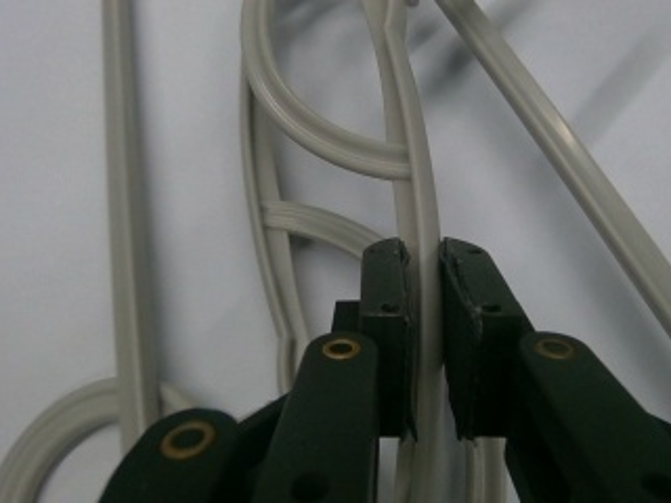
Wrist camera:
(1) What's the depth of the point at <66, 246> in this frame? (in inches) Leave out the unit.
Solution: 6
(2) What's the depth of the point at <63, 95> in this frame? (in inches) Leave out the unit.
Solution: 7
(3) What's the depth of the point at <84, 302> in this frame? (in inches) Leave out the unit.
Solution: 6
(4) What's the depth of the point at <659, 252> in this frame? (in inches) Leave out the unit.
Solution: 5
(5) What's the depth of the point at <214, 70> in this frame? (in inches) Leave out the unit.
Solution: 7
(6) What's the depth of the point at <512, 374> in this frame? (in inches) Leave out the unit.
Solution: 3
